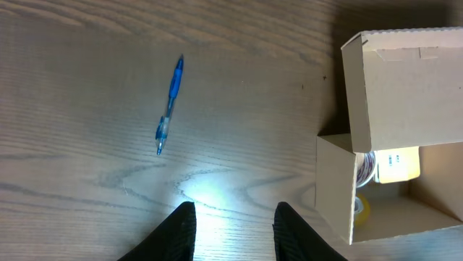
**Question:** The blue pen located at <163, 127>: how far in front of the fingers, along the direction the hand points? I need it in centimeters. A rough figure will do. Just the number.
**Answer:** 24

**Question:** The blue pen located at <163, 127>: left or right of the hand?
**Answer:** left

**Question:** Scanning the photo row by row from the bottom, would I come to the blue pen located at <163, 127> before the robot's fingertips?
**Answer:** no

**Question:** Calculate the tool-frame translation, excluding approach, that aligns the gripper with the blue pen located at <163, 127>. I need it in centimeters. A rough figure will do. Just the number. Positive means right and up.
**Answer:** (-10, -8)

